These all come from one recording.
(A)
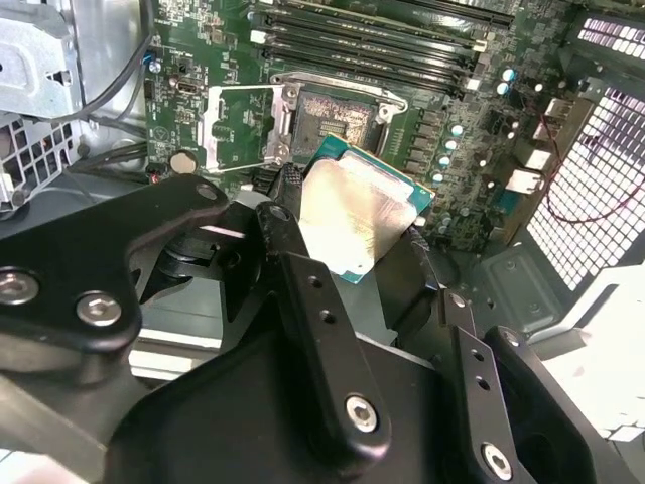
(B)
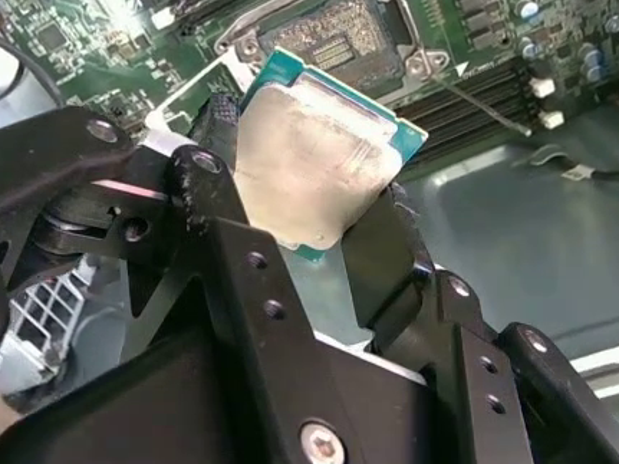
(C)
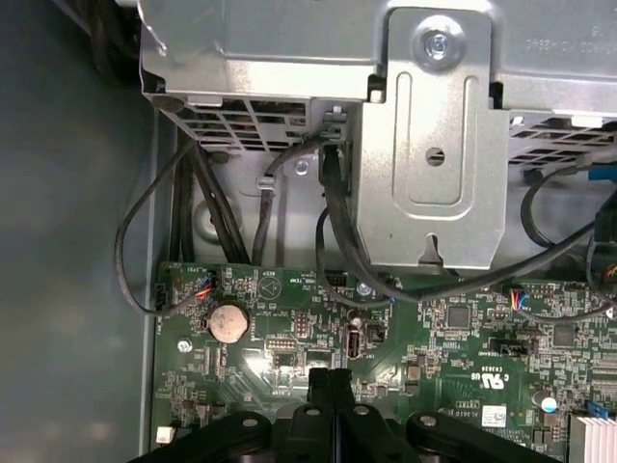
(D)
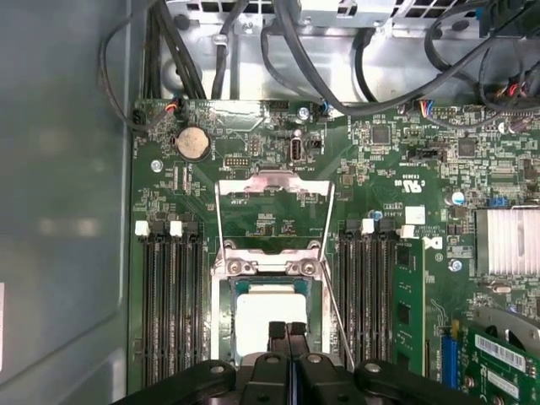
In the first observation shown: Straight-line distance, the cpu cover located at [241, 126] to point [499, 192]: 0.220 m.
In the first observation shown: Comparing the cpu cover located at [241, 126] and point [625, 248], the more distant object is the cpu cover located at [241, 126].
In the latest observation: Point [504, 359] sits 0.167 m from the camera.
